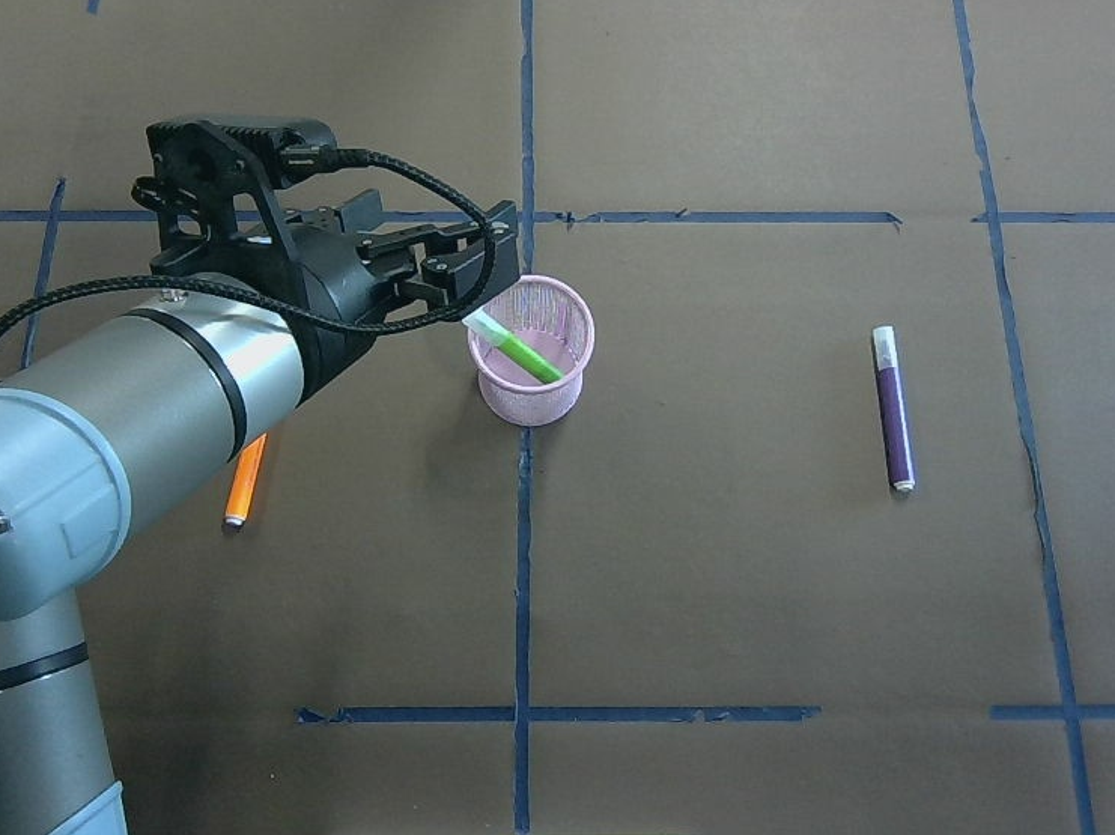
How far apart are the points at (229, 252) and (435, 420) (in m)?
0.395
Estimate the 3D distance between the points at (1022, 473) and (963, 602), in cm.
11.5
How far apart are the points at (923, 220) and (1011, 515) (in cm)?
25.7
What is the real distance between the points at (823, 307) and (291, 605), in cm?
48.2
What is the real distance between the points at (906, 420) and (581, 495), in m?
0.263
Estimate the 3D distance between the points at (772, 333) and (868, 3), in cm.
34.8
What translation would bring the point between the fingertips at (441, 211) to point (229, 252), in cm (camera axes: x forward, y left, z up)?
-15.5, 7.5, -3.7
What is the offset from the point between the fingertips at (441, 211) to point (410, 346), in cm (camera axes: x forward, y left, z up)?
24.6, 5.1, -7.9
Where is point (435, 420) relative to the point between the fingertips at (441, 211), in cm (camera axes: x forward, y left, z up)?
22.4, 2.8, -13.7
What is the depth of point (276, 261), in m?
0.446
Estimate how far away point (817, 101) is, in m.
0.942
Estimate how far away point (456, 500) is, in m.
0.812
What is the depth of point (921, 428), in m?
0.831
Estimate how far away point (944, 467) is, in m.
0.821
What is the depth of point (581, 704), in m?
0.761
